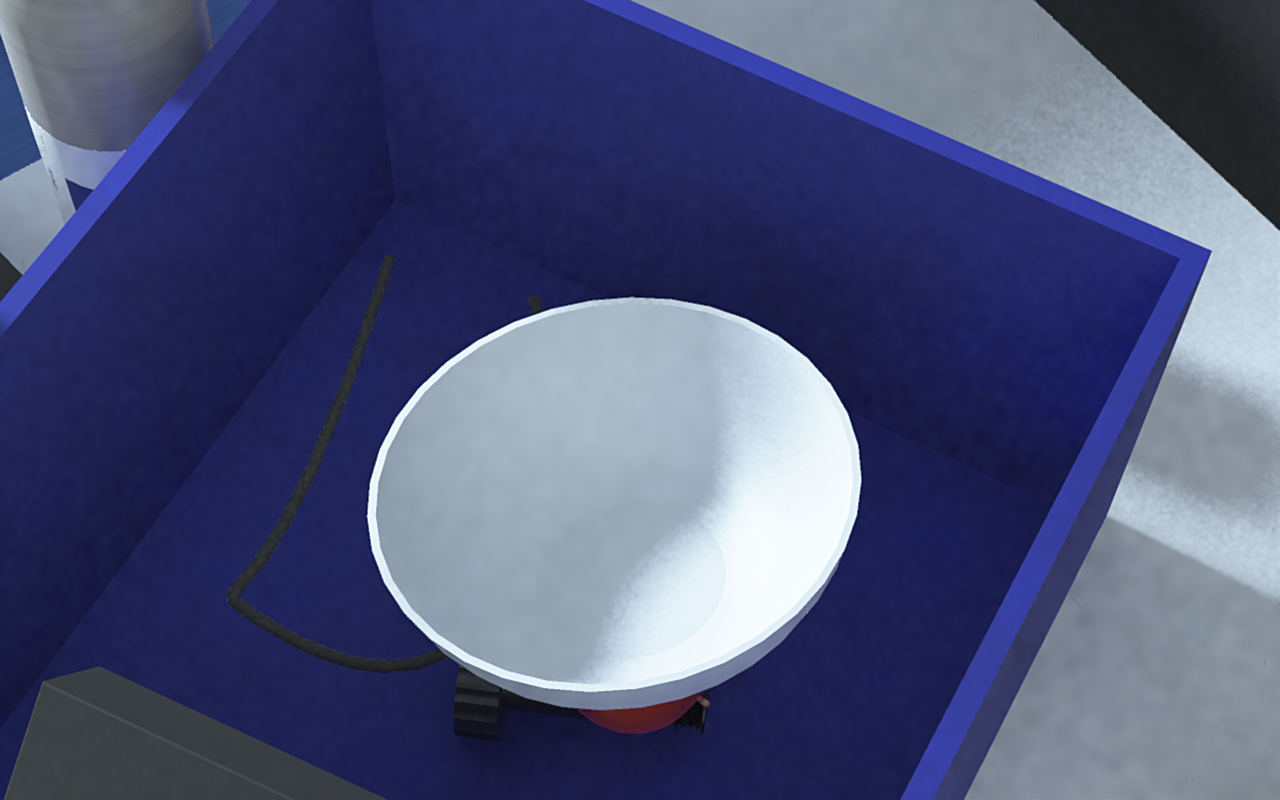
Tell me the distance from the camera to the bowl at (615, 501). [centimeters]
I'd say 94.5 centimetres.
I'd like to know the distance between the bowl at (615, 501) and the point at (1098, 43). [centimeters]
Looks like 54.7 centimetres.
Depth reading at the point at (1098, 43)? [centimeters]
Depth: 134.7 centimetres.
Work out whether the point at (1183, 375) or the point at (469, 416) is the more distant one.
I'd go with the point at (1183, 375).
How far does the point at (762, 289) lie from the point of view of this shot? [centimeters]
The depth is 108.3 centimetres.
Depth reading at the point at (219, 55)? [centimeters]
The depth is 95.9 centimetres.
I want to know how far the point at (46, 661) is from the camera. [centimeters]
Estimated at 104.9 centimetres.
